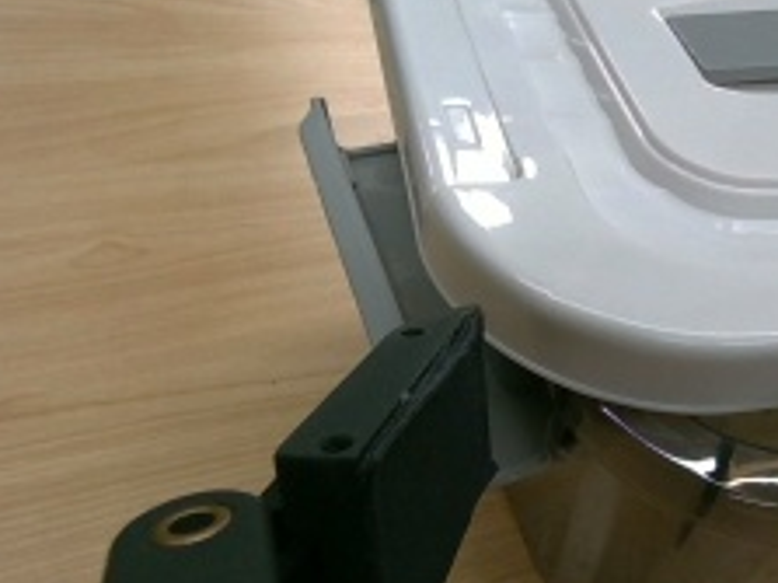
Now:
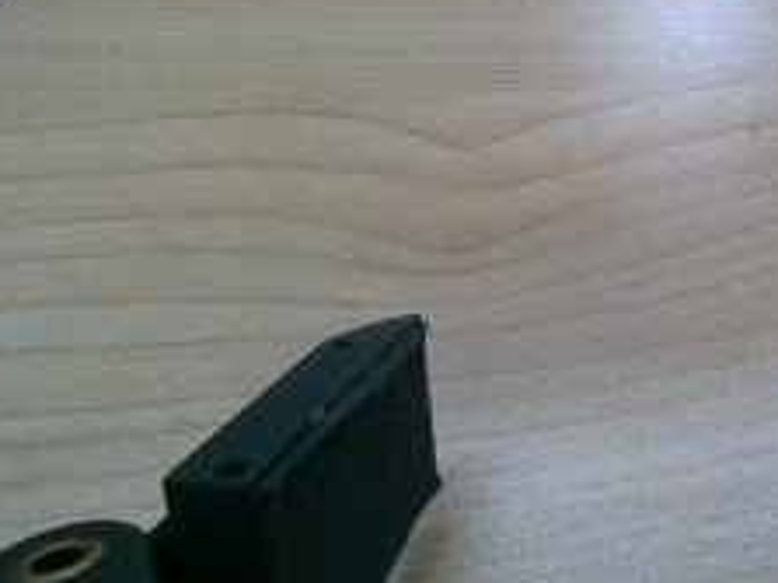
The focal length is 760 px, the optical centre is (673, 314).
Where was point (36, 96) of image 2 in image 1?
out of view
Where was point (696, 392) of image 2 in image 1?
out of view
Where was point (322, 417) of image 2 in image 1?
on the gripper
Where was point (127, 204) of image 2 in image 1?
out of view
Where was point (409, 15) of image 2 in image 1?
out of view
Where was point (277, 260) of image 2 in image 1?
out of view
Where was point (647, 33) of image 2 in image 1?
out of view
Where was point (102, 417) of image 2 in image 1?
out of view
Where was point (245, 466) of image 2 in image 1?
on the gripper
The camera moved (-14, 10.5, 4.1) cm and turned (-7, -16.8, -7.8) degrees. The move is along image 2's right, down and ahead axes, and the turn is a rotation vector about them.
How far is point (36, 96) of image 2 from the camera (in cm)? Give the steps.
Match in image 1: out of view, so can't triangulate
Estimated depth ~ 14.0 cm
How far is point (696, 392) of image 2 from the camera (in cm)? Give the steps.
Match in image 1: out of view, so can't triangulate
Estimated depth ~ 12.2 cm
